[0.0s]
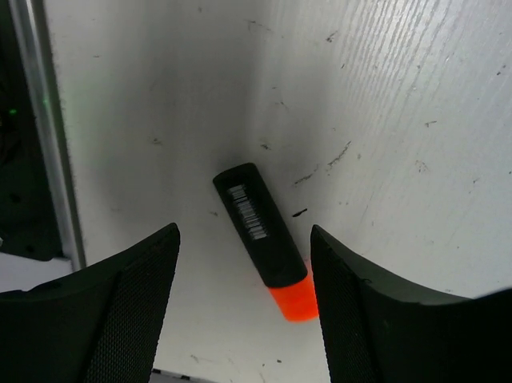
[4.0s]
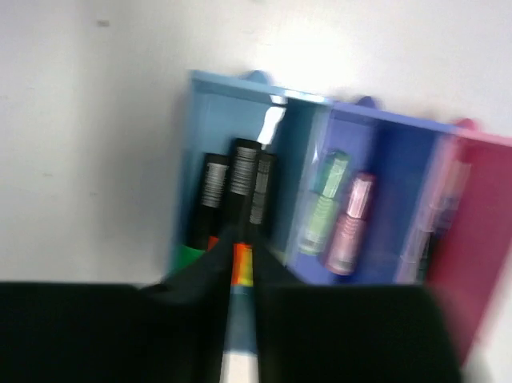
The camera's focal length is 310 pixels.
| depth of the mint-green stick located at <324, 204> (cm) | 24.2 |
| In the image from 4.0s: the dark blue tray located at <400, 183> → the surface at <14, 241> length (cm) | 29.4 |
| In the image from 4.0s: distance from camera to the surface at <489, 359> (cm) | 31.9 |
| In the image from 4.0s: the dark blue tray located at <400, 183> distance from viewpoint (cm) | 21.2 |
